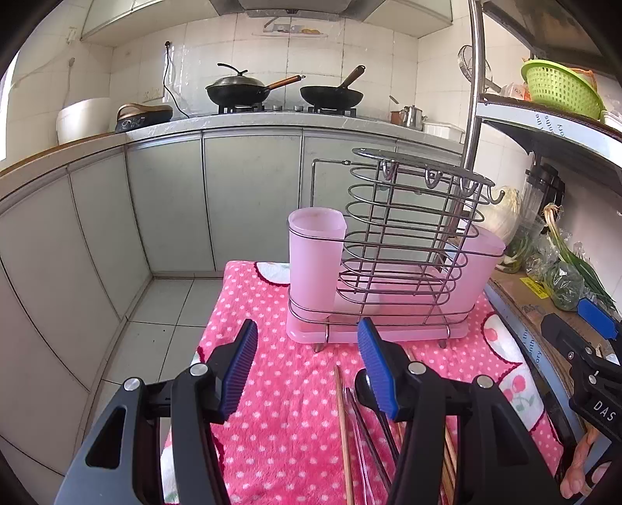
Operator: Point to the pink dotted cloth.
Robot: (x=279, y=373)
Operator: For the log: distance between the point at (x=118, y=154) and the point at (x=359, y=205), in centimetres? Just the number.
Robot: 108.7
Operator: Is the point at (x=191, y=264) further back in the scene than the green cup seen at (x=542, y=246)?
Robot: Green cup not found.
